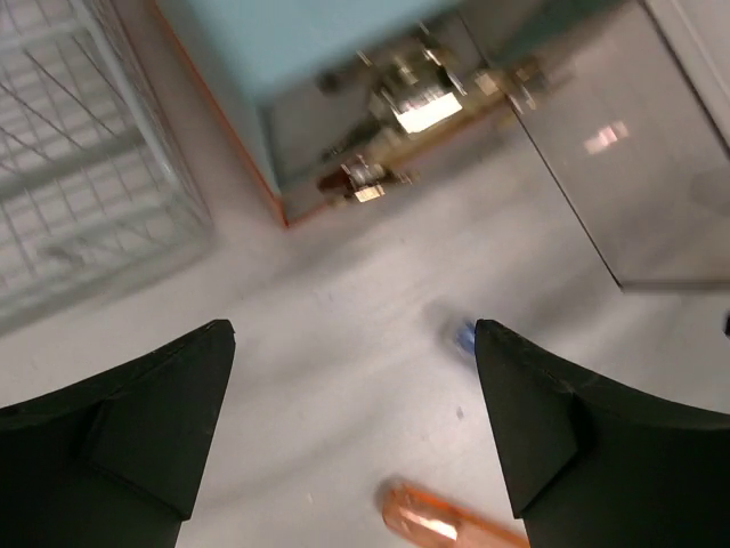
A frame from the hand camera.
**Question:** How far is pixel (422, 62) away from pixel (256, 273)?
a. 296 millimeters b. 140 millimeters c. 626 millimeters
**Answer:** b

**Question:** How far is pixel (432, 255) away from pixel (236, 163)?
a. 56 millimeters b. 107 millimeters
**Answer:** b

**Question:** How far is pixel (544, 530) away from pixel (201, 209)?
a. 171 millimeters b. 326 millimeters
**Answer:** a

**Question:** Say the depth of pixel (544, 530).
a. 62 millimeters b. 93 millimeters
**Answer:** b

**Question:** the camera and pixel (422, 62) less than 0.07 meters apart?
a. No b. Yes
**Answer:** a

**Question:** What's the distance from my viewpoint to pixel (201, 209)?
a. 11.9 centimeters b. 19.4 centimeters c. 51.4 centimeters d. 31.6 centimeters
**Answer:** b

